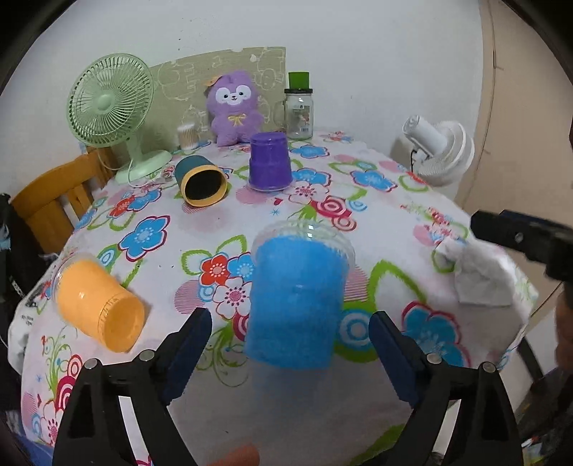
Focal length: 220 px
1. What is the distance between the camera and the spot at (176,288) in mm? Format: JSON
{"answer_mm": 192}
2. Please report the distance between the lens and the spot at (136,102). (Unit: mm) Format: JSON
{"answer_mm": 293}
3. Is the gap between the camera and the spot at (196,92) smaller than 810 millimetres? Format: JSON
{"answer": true}
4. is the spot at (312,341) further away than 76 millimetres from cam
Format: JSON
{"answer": true}
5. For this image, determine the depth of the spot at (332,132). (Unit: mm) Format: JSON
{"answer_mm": 593}
